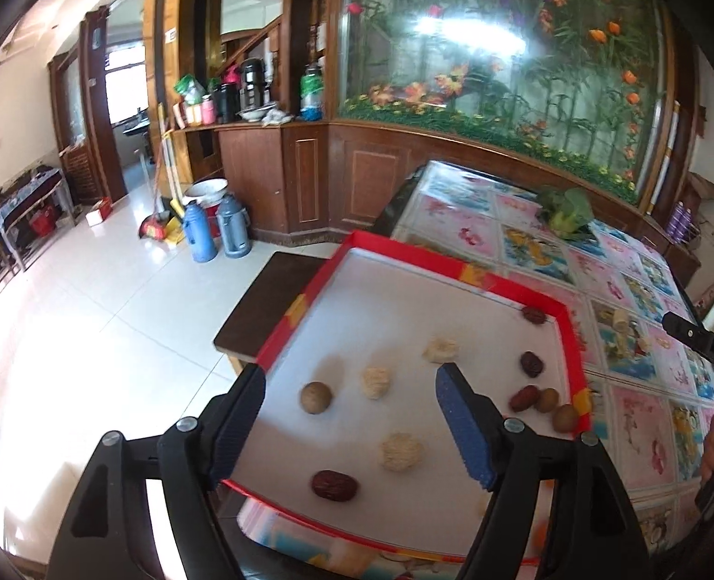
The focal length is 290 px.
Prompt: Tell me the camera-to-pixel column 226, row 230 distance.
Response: about 143.8 centimetres

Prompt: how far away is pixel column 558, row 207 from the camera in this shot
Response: about 42.3 centimetres

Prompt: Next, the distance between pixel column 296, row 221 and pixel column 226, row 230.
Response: about 40.0 centimetres

